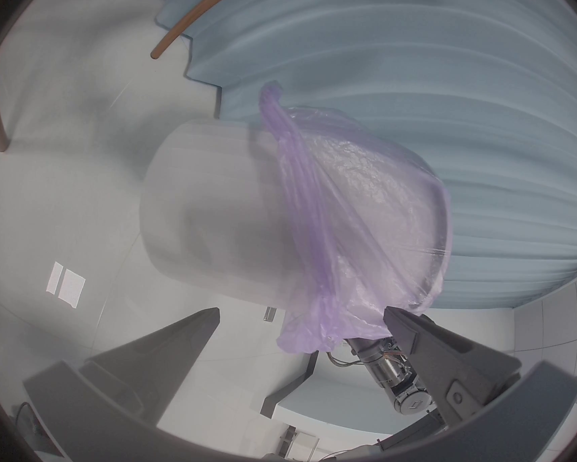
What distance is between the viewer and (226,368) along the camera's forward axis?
629 mm

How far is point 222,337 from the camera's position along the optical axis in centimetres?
61.4

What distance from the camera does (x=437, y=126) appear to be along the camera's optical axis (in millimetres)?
345

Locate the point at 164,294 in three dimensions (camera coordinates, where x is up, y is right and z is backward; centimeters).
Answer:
(-17.6, -34.3, -41.3)

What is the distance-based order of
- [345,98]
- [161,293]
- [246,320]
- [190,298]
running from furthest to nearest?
1. [246,320]
2. [190,298]
3. [161,293]
4. [345,98]

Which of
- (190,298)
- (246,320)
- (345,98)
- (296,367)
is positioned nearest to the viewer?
(345,98)

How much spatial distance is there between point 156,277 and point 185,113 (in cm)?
46.4

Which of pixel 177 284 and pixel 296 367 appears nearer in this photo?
pixel 177 284

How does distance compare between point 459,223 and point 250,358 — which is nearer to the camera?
point 459,223

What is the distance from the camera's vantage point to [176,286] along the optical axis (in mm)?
448

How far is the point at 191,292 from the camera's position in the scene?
495 mm

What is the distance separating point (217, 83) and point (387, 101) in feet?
1.656

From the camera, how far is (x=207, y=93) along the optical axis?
1.499 feet

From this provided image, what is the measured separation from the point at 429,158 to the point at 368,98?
0.246 m

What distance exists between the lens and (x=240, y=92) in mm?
442

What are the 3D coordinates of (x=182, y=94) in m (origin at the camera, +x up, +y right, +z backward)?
(0.391, -0.315, -0.381)

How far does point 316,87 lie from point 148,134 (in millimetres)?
426

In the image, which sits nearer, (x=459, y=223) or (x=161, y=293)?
(x=161, y=293)

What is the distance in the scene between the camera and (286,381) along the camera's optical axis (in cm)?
124.3

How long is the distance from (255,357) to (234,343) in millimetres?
251

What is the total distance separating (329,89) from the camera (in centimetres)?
32.3

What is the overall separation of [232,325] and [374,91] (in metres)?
0.897

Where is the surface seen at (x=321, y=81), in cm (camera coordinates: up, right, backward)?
(35.1, 7.4, -32.7)
